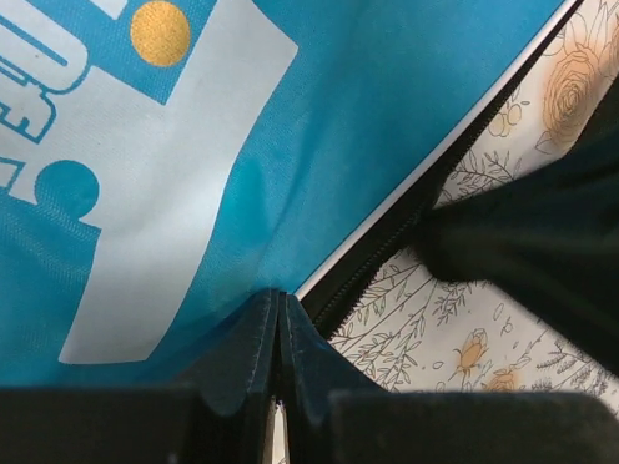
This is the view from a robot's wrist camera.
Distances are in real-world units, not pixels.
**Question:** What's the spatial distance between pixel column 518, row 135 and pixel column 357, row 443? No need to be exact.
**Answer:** roughly 19 cm

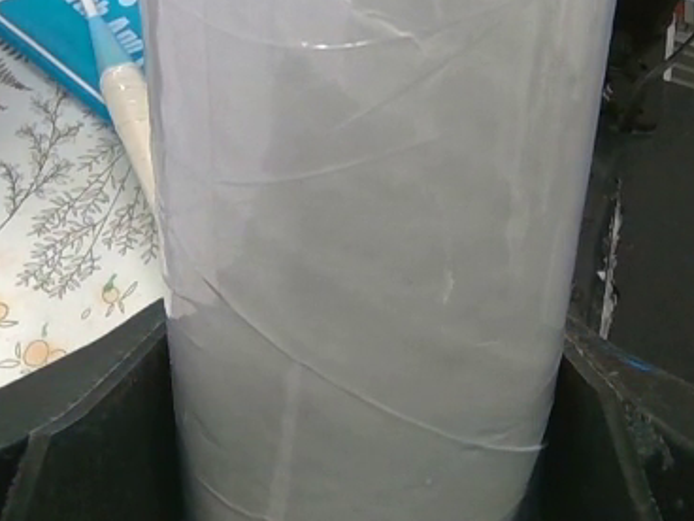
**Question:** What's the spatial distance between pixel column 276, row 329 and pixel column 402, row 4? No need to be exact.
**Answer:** roughly 4 cm

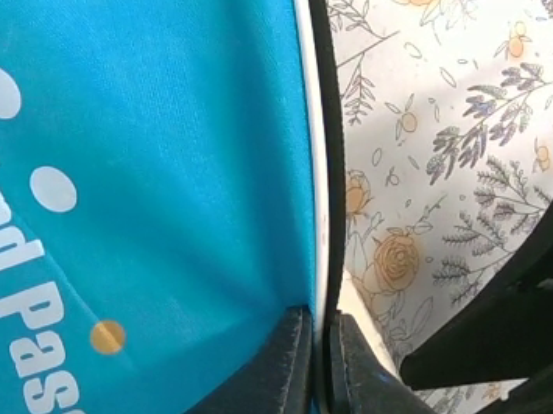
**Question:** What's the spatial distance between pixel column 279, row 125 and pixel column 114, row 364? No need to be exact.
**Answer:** roughly 7 cm

